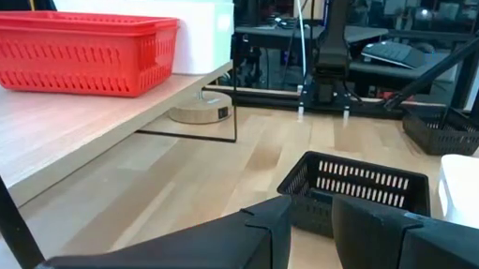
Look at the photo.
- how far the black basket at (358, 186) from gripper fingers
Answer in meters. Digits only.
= 0.35
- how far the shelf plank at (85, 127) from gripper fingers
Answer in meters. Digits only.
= 0.20
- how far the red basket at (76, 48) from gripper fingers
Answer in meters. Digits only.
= 0.28
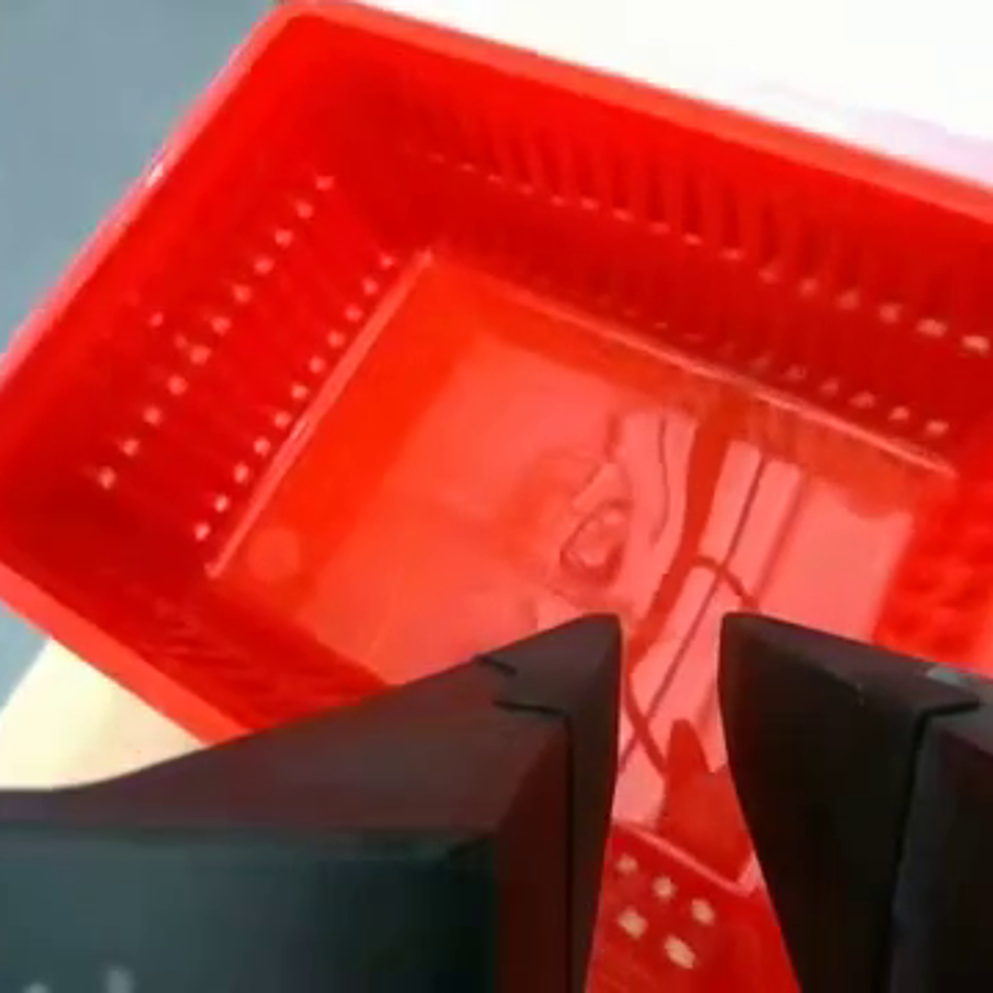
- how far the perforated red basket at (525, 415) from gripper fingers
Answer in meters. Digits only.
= 0.25
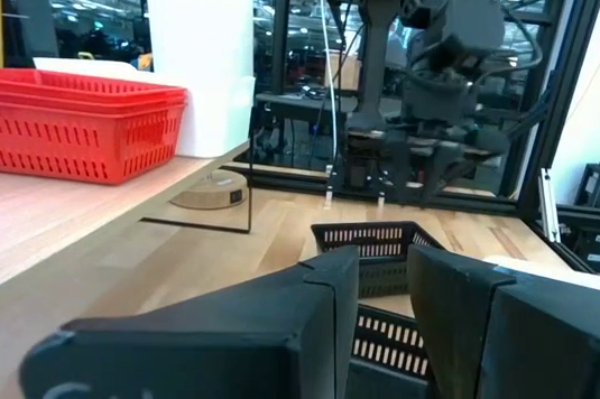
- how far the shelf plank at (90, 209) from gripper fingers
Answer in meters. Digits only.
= 0.24
